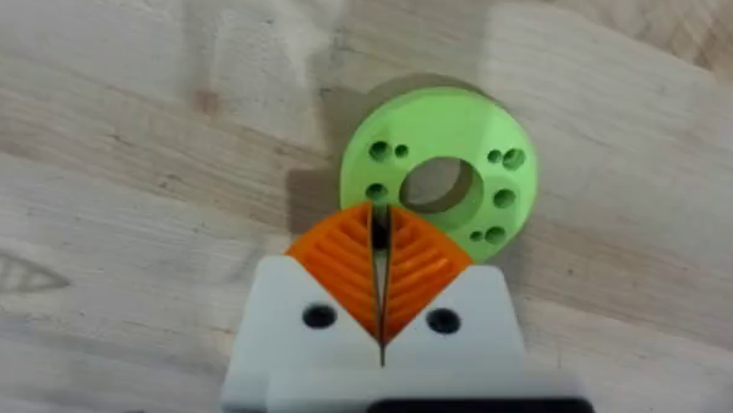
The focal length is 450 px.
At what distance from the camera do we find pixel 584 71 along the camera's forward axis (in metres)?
0.195

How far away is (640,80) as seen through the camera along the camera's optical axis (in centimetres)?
19.8

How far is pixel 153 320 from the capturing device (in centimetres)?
24.7

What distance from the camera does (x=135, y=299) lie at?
240mm

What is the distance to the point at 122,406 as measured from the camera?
10.88 inches

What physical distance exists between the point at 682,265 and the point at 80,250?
320 millimetres

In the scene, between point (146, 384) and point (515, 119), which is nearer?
point (515, 119)

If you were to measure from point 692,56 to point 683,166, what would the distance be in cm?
5.4

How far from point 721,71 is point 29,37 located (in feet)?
0.965

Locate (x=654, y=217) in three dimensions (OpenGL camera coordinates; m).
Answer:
(0.150, -0.006, -0.232)

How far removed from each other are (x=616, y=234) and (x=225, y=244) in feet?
0.668

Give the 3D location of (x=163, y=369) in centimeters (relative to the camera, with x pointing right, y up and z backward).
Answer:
(-11.9, -9.5, -26.4)

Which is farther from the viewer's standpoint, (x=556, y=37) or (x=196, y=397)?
(x=196, y=397)

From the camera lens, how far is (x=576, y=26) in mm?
186

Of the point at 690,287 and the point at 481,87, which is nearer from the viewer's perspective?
the point at 481,87

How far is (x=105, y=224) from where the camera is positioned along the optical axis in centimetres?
21.9

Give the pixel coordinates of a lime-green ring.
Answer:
(441, 181)

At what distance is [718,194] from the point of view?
227 mm
